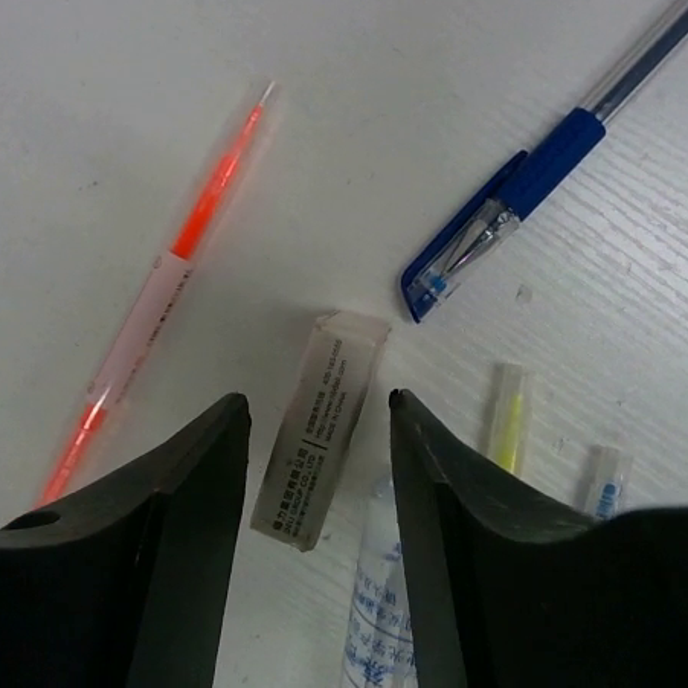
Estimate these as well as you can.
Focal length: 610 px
> Suppose the orange pen located at x=173, y=269 leans over sideways onto the blue pen located at x=528, y=177. Which side of the orange pen located at x=173, y=269 should be propped, right or left, camera's view?
right
> Which way, left or right in the image, would the blue pen located at x=528, y=177 be shoved if the orange pen located at x=173, y=269 were pushed straight into it?
right
